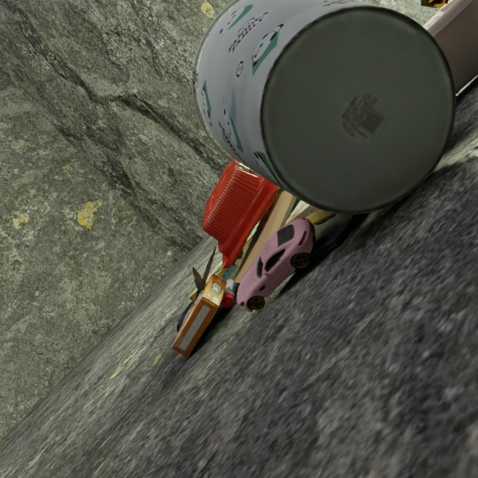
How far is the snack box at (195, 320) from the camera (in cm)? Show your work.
Endpoints: (223, 278), (178, 353)
Physical size ~ 11.3 cm
Size in pixels = sqrt((223 - 178)**2 + (353 - 278)**2) = 87 px
Focal length ~ 690 px
Distance = focal length * physical size / size in pixels = 690 * 11.3 / 87 = 89.6 cm
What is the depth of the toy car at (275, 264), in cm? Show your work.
Endpoints: (235, 302), (314, 227)
Physical size ~ 11.4 cm
Size in pixels = sqrt((314 - 235)**2 + (302 - 227)**2) = 109 px
Distance = focal length * physical size / size in pixels = 690 * 11.4 / 109 = 72.2 cm
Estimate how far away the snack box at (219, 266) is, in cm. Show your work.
Endpoints: (253, 230), (189, 299)
Physical size ~ 15.7 cm
Size in pixels = sqrt((253 - 189)**2 + (299 - 230)**2) = 94 px
Distance = focal length * physical size / size in pixels = 690 * 15.7 / 94 = 115.2 cm
